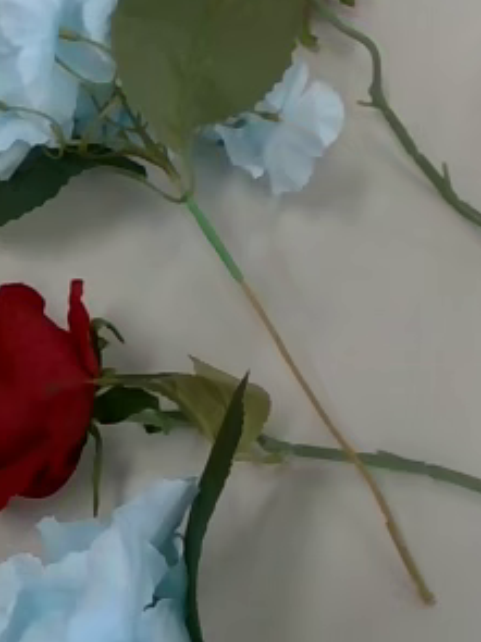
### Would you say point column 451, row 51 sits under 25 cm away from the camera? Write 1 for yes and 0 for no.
0

